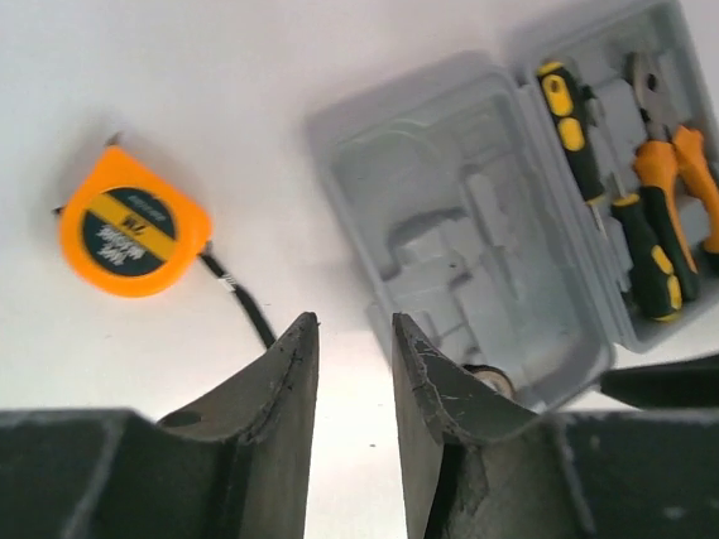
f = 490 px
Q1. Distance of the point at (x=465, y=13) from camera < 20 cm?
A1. No

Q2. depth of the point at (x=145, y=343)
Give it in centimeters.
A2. 24.7 cm, roughly.

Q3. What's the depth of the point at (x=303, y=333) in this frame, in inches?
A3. It's about 4.9 in away.

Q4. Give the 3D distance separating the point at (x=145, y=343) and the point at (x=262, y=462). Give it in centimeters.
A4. Just about 20.7 cm.

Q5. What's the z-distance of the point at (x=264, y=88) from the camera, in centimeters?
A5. Its depth is about 25.3 cm.

